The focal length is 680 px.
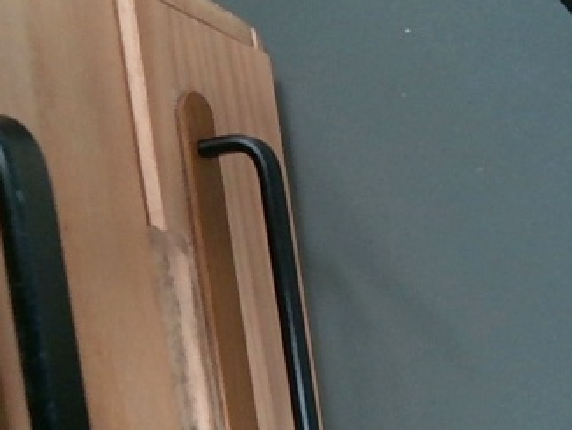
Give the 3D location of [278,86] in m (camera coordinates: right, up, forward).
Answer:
(-0.006, 0.078, 0.415)

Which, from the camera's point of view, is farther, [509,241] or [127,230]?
[509,241]

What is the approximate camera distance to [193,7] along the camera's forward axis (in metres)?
0.320

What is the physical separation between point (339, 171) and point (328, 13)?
0.092 m

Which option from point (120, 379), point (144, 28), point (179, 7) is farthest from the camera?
point (179, 7)

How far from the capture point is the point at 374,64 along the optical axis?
395 millimetres

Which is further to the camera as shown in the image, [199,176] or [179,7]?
[179,7]

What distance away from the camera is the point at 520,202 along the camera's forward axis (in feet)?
1.229

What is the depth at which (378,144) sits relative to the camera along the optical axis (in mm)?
398

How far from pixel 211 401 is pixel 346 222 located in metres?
0.168

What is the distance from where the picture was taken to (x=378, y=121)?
0.397m

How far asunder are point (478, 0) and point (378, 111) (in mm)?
77

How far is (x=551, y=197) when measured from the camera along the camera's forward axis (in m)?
0.369

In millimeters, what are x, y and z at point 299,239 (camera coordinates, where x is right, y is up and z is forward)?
(7, -15, 417)

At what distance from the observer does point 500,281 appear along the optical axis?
0.380 m

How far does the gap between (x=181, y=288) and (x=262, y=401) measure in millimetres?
75

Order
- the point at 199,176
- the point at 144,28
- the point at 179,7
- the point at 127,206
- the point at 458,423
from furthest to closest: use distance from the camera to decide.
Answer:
1. the point at 458,423
2. the point at 179,7
3. the point at 199,176
4. the point at 144,28
5. the point at 127,206

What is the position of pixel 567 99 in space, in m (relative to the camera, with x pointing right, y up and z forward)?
(0.144, 0.059, 0.364)

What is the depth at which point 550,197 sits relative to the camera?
14.55 inches

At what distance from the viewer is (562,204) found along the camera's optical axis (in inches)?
14.48

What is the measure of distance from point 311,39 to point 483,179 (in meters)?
0.128

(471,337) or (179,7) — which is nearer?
(179,7)

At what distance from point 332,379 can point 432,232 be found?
108 mm
